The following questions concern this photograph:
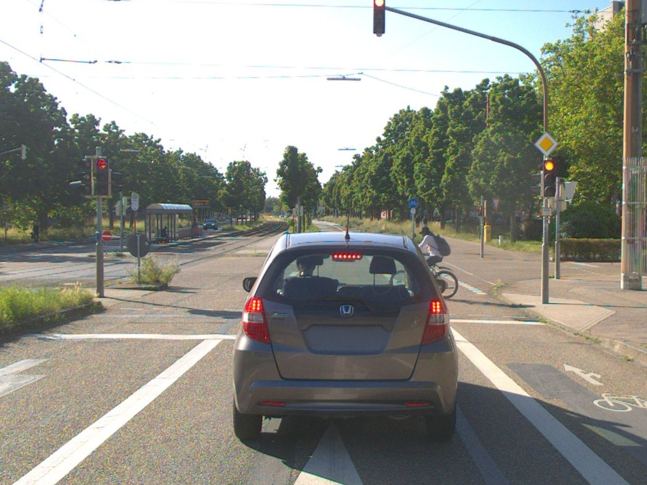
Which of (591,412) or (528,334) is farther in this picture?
(528,334)

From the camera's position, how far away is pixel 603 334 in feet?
40.8

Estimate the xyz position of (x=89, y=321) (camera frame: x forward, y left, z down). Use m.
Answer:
(14.56, 4.06, 1.31)

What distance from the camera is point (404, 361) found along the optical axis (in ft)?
18.6

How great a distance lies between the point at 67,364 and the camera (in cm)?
966

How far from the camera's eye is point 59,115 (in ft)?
266

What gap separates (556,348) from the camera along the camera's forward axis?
451 inches

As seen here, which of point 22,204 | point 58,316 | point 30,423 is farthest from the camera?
point 22,204

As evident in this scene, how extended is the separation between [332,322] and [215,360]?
4.52 m

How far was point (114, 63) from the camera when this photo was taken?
21618mm

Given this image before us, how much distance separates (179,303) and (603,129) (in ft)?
139

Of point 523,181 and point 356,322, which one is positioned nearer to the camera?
point 356,322

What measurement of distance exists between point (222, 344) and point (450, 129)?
55.8 meters

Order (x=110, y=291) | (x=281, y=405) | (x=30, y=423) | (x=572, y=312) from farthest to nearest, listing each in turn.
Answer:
1. (x=110, y=291)
2. (x=572, y=312)
3. (x=30, y=423)
4. (x=281, y=405)

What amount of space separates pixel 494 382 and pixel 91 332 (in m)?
6.84

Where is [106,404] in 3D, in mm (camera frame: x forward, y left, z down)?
(7497, 1941, 1382)

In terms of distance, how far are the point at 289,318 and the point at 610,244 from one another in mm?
40189

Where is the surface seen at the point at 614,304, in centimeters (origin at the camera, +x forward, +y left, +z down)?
(1776, -640, 129)

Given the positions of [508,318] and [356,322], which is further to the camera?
[508,318]

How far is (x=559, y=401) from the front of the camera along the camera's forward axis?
7.59m

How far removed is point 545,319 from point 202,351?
24.9 ft

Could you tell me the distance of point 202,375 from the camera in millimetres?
8913

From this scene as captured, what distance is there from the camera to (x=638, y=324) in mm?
13929
